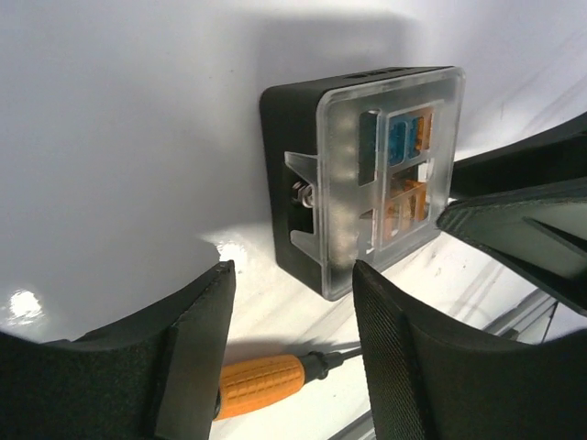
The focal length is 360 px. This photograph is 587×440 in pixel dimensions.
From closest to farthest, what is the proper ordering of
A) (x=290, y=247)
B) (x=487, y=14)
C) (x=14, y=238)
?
(x=14, y=238)
(x=290, y=247)
(x=487, y=14)

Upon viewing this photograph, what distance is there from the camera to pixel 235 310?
164 mm

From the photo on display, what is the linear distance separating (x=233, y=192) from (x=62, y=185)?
0.06 metres

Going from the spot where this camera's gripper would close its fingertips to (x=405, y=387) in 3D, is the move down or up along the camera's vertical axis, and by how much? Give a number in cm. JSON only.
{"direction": "down", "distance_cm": 1.9}

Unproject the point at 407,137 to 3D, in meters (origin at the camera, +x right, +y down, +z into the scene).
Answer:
(0.047, -0.035, 0.149)

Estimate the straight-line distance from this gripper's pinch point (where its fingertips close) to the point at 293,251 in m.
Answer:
0.009

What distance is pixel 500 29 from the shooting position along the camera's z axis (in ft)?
0.76

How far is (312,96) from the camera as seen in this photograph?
0.12 metres

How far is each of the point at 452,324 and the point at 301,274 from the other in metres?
0.08

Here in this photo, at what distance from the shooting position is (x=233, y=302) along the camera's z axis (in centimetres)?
14.7

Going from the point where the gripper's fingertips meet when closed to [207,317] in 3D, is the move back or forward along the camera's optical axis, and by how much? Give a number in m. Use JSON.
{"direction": "back", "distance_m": 0.044}

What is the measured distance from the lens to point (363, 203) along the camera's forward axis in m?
0.14

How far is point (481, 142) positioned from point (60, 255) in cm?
27.2

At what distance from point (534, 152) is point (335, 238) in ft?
0.41

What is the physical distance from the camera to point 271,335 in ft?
0.61

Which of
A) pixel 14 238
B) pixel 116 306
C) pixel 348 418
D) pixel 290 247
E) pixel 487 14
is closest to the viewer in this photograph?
pixel 14 238

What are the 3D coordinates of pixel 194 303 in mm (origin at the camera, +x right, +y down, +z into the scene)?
(-27, 22, 96)

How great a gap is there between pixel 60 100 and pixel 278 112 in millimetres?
67

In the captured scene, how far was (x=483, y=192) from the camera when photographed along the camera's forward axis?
0.20 meters

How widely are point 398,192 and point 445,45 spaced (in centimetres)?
10.4

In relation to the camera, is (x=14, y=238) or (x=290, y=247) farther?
(x=290, y=247)

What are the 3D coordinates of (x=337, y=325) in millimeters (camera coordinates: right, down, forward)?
(27, 65, 222)

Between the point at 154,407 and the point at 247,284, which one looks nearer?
the point at 154,407

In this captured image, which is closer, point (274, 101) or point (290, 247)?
point (274, 101)

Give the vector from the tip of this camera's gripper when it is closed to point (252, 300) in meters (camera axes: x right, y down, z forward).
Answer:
(-0.013, 0.019, 0.020)

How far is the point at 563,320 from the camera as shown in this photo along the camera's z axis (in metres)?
0.64

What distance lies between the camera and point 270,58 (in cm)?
13.5
